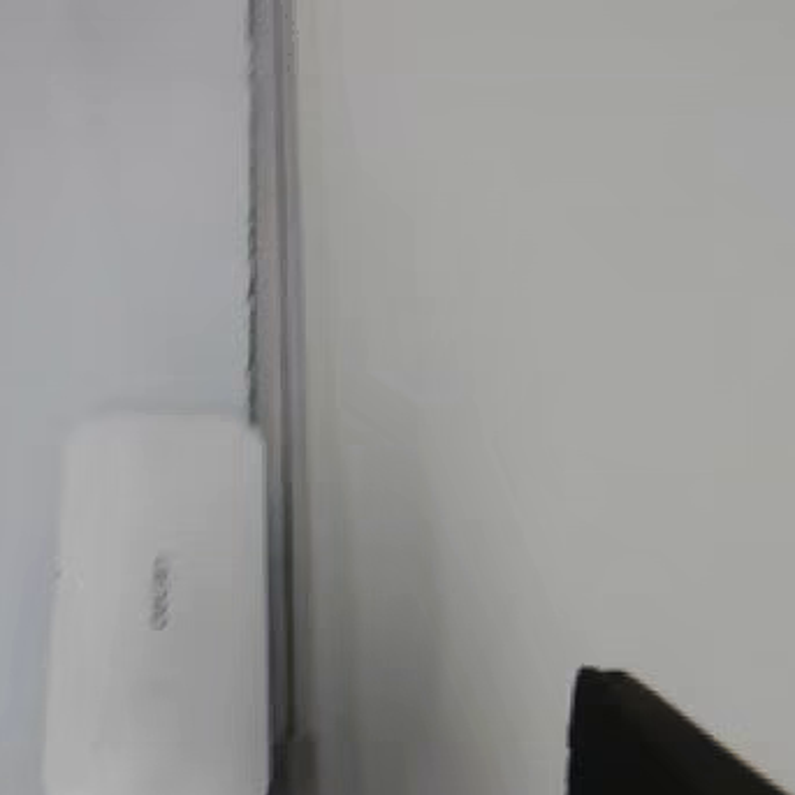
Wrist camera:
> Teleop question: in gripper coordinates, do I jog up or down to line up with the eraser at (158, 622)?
Down.
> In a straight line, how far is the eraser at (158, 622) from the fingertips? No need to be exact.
21 cm.
